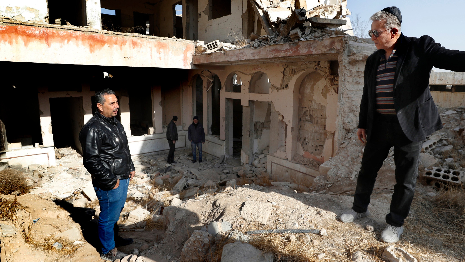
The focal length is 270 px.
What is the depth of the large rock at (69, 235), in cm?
375.6
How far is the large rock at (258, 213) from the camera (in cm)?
329.5
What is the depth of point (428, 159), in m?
5.047
